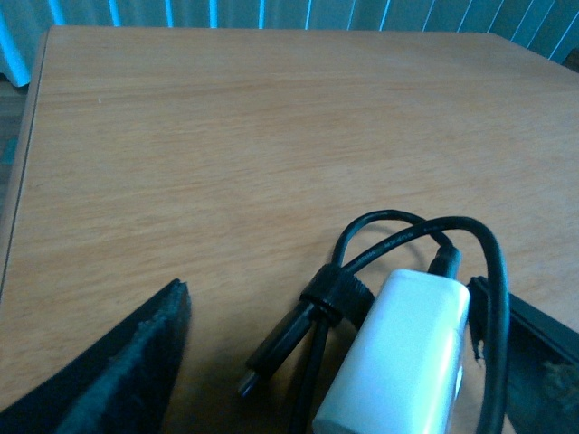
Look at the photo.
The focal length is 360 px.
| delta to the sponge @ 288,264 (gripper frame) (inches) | Can't see any sponge. |
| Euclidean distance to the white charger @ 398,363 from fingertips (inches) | 1 |
